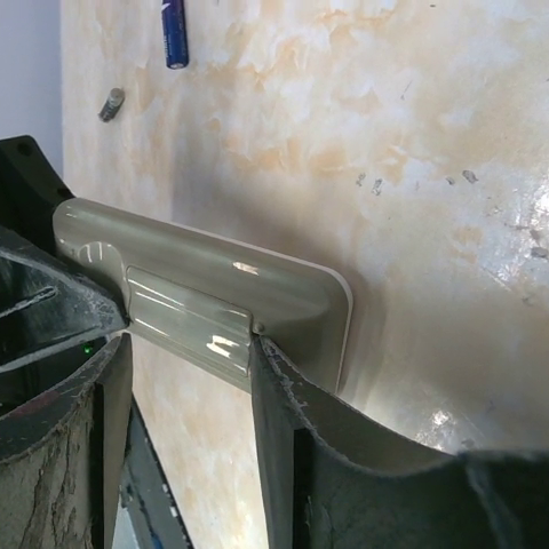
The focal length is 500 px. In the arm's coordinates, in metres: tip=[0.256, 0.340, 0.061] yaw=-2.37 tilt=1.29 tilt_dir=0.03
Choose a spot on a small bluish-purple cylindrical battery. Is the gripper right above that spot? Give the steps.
Small bluish-purple cylindrical battery: at (173, 45)
Going straight down, the gripper lands at: (228, 341)
Error right in the picture: about -0.104 m
Error up in the picture: about 0.115 m
Picture right, in the arm's axes = (cos(yaw), sin(yaw)) = (cos(-2.37), sin(-2.37)) = (-0.717, -0.697)
Picture up, in the arm's axes = (-sin(yaw), cos(yaw)) = (0.697, -0.717)
Move = error right * picture right + error up * picture up = -0.104 * (-0.717, -0.697) + 0.115 * (0.697, -0.717) = (0.155, -0.010) m
New position = tip + move = (0.256, 0.340) + (0.155, -0.010) = (0.411, 0.330) m
Distance to move = sqrt(0.155^2 + (-0.010)^2) = 0.155 m
Lined up (within 0.02 m)? 0.155 >= 0.02, so no
